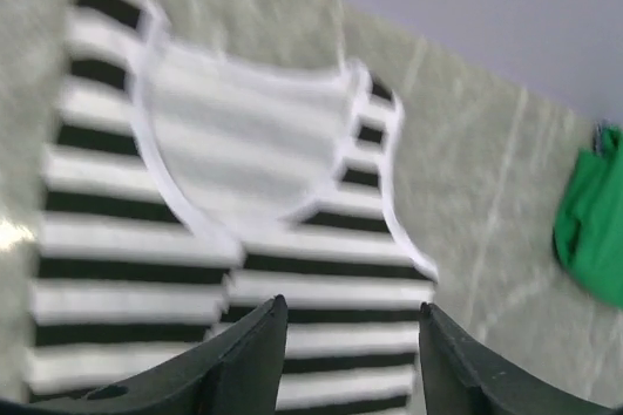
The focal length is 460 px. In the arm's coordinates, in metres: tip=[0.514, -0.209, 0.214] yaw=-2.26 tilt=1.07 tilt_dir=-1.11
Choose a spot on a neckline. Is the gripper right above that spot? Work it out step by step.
Neckline: at (158, 39)
Going straight down, the gripper lands at: (188, 290)
Gap right in the picture ≈ -0.025 m
Gap up in the picture ≈ 0.163 m
Picture right, in the arm's axes = (cos(yaw), sin(yaw)) = (cos(-2.26), sin(-2.26)) = (-0.636, -0.772)
Picture up, in the arm's axes = (-sin(yaw), cos(yaw)) = (0.772, -0.636)
Move = gap right × picture right + gap up × picture up = -0.025 × (-0.636, -0.772) + 0.163 × (0.772, -0.636) = (0.142, -0.084) m
Goal = tip + move = (0.514, -0.209) + (0.142, -0.084) = (0.656, -0.293) m
Distance to move = √(0.142² + (-0.084)²) = 0.165 m
Lined up (within 0.02 m)? 0.165 ≥ 0.02, so no
